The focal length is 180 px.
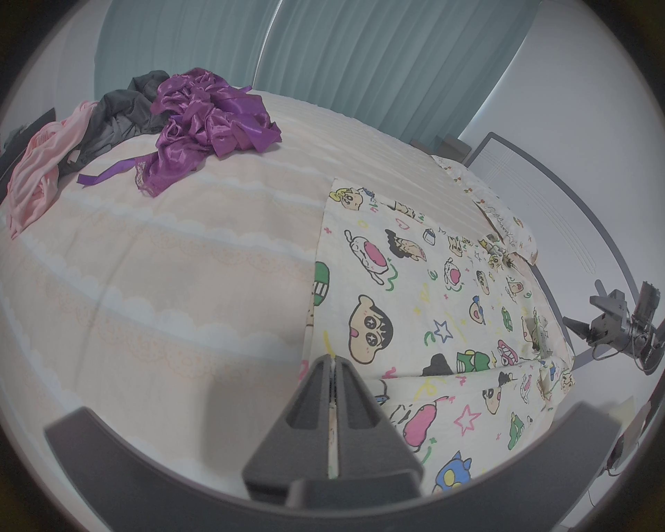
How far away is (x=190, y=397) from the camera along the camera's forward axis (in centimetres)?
6.4

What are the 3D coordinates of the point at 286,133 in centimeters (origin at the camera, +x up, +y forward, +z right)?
(27.5, 31.5, -9.1)

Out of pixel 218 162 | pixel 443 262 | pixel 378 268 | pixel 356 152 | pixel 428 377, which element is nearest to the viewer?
pixel 428 377

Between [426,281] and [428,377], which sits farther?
[426,281]

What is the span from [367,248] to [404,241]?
6.4 cm

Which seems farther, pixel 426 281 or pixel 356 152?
pixel 356 152

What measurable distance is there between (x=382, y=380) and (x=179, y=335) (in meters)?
0.118

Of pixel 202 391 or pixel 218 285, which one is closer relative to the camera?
pixel 202 391

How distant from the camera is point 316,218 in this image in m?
0.176

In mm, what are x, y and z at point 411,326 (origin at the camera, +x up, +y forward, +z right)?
(-50, 136, 66)

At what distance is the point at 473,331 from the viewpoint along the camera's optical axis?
0.164 meters

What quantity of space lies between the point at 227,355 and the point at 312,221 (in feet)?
0.439

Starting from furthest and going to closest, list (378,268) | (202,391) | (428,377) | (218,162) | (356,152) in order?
(356,152), (218,162), (378,268), (428,377), (202,391)

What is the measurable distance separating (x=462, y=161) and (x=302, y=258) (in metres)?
1.617

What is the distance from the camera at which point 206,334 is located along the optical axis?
86 mm

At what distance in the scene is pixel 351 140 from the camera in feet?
1.456

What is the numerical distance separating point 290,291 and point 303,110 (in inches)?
30.49

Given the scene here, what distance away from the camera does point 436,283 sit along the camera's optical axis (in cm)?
18.8

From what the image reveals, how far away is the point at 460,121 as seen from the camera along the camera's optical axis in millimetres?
1047

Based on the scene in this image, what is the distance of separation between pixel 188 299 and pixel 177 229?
66 millimetres

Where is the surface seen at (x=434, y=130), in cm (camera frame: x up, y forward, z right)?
(116.1, 117.1, 88.5)

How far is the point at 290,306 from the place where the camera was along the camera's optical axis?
0.115 metres

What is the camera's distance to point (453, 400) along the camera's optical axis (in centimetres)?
9.2
